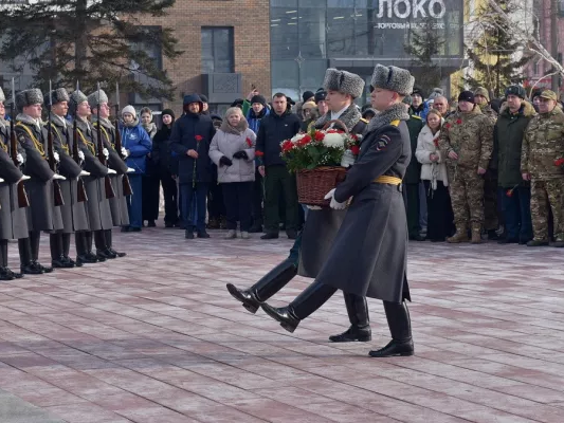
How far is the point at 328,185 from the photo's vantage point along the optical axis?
868cm

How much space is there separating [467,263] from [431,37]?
3357cm

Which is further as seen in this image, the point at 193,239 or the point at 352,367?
the point at 193,239

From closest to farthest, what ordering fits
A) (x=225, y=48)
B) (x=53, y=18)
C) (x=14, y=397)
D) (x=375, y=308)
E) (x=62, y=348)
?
1. (x=14, y=397)
2. (x=62, y=348)
3. (x=375, y=308)
4. (x=53, y=18)
5. (x=225, y=48)

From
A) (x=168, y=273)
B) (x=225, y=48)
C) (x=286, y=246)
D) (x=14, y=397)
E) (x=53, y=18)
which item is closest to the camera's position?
(x=14, y=397)

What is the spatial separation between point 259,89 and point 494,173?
34428 millimetres

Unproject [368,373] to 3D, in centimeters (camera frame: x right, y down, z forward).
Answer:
(50, 94, 793)

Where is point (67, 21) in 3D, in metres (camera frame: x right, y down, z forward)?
(-5.73, -5.07, 36.38)

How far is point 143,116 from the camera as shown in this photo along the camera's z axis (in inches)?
855

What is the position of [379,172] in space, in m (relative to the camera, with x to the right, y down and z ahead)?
(0.59, -0.23, 8.29)

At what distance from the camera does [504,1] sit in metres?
29.3

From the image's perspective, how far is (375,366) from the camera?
819cm

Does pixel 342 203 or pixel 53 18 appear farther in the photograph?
pixel 53 18

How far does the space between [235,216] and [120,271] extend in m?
4.55

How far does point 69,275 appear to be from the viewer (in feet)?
45.3

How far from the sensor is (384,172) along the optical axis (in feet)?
27.4

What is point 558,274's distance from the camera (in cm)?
1316

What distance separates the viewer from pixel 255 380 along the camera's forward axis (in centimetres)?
773

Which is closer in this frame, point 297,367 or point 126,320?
point 297,367

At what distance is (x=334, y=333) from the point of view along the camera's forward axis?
9570mm

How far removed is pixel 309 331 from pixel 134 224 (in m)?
10.7

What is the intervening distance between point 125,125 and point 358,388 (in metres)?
13.5

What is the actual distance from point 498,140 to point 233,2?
116 feet
